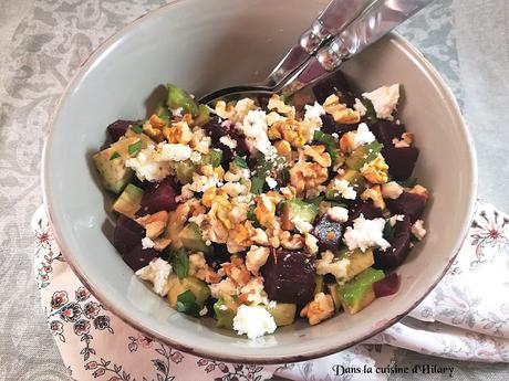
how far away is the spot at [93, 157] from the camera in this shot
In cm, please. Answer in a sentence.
The range from the camera to the spot at [93, 157] is 42.1 centimeters.
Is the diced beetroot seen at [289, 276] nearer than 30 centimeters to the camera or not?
no
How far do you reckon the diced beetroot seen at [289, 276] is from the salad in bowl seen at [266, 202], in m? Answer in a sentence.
Taking depth into account, the diced beetroot seen at [289, 276] and the salad in bowl seen at [266, 202] are 0.035 meters apart.
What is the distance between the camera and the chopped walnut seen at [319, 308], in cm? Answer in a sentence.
The chopped walnut seen at [319, 308] sits 38.6 centimeters from the camera.
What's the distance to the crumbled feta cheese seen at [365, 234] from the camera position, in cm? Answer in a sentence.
The camera is separated from the crumbled feta cheese seen at [365, 234] by 39.1 centimeters.
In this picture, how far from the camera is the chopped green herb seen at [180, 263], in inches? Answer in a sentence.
Measured from the camera, the chopped green herb seen at [180, 263] is 15.8 inches away.
